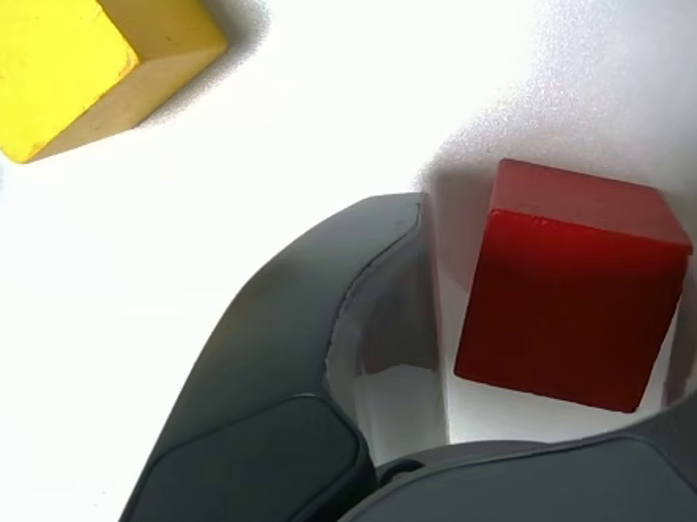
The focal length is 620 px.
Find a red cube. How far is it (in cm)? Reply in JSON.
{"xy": [576, 290], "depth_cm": 12.1}
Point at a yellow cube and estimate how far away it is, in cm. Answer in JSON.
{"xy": [60, 13], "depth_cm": 11.5}
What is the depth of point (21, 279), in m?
0.19
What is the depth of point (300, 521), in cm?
6.2
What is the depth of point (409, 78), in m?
0.15
